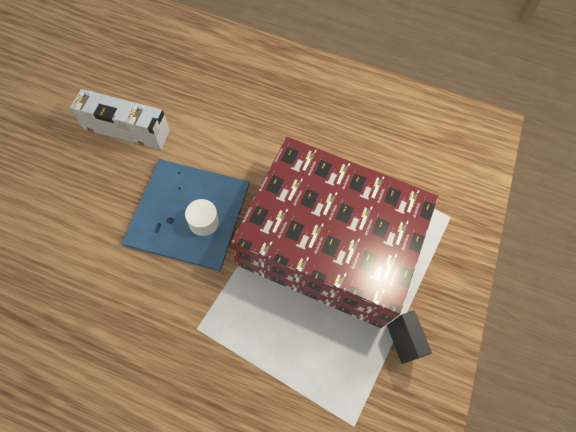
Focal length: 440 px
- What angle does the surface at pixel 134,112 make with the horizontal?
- 0 degrees
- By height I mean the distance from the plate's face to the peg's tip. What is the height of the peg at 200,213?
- 0.04 meters
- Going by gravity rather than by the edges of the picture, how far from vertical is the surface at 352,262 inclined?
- 90 degrees
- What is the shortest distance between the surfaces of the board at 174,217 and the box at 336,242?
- 0.02 meters
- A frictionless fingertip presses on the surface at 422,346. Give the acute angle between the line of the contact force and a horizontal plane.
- 90 degrees
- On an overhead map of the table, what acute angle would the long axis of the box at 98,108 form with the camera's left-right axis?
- 15 degrees
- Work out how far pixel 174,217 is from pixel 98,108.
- 0.23 meters
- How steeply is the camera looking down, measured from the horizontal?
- 66 degrees
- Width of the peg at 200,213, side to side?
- 0.05 meters
